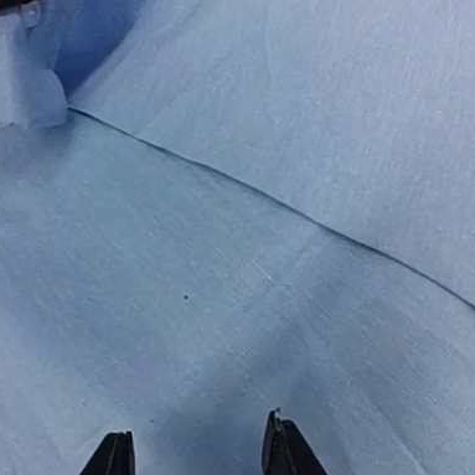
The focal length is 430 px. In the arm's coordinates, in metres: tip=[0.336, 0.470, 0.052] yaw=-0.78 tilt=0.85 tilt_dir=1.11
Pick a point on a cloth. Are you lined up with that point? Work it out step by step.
Cloth: pixel (17, 293)
Going straight down, the gripper lands at: (225, 433)
Offset right in the picture ≈ -0.088 m
Offset up in the picture ≈ 0.052 m
Picture right, in the arm's axes = (cos(yaw), sin(yaw)) = (cos(-0.78), sin(-0.78)) = (0.711, -0.703)
Picture up, in the arm's axes = (-sin(yaw), cos(yaw)) = (0.703, 0.711)
Move = offset right * picture right + offset up * picture up = -0.088 * (0.711, -0.703) + 0.052 * (0.703, 0.711) = (-0.026, 0.099) m
New position = tip + move = (0.336, 0.470) + (-0.026, 0.099) = (0.310, 0.569) m
Distance to move = sqrt((-0.026)^2 + 0.099^2) = 0.102 m
Lined up (within 0.02 m)? 0.102 >= 0.02, so no
